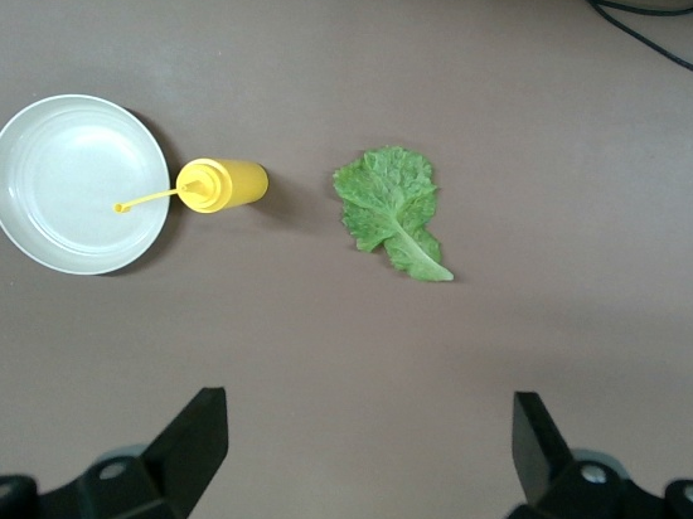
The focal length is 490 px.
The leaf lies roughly 396 mm from the fingertips.
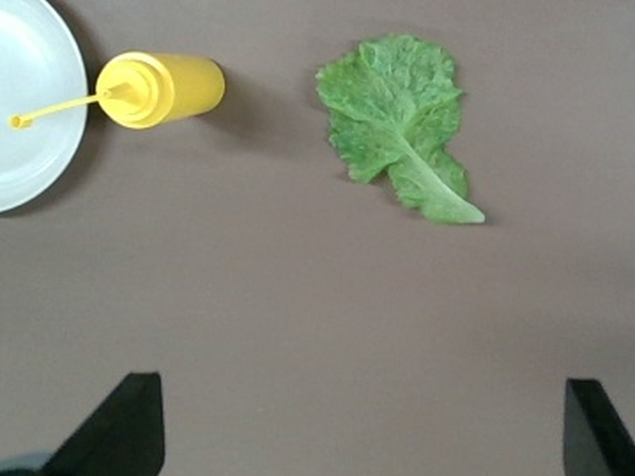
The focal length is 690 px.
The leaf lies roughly 398 mm from the fingertips.
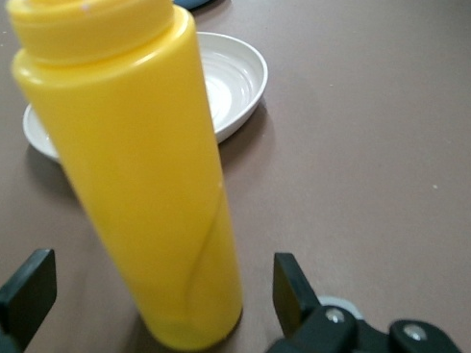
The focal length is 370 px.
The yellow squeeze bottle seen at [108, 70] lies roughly 113 mm from the fingertips.
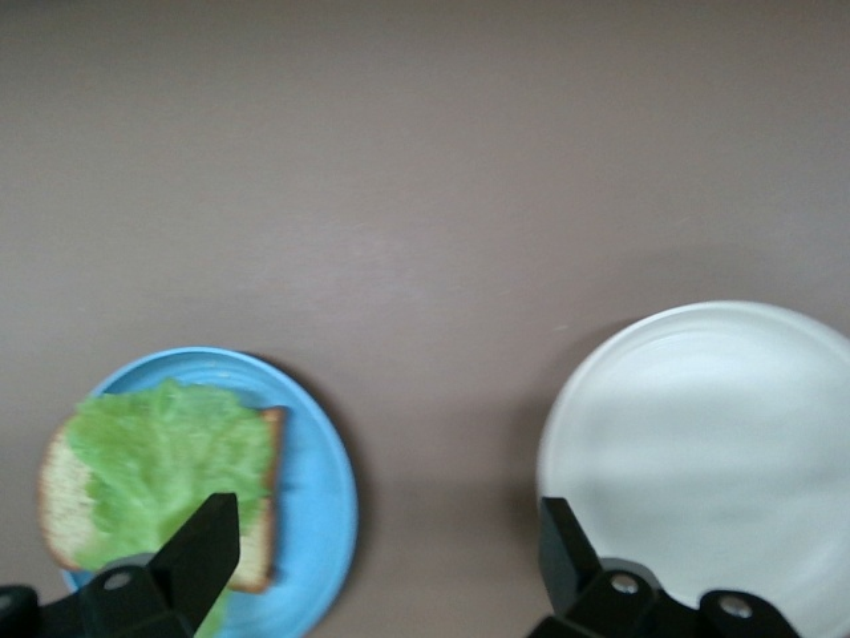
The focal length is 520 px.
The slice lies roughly 192 mm from the fingertips.
